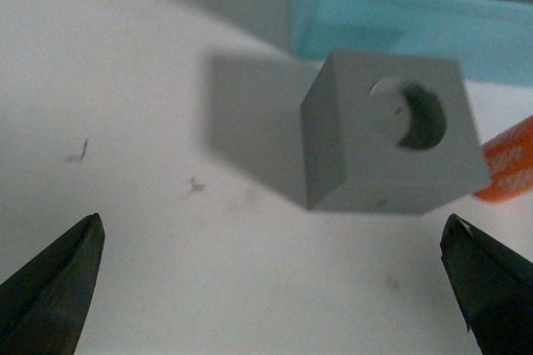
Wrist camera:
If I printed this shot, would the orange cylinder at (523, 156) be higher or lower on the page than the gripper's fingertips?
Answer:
higher
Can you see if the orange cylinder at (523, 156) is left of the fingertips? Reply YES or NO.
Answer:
NO
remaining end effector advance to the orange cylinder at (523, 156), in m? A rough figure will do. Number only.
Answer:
0.15
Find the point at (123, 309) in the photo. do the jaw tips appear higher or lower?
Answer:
higher
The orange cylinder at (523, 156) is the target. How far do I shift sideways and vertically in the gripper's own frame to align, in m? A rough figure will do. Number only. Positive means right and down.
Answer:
[0.19, 0.08]
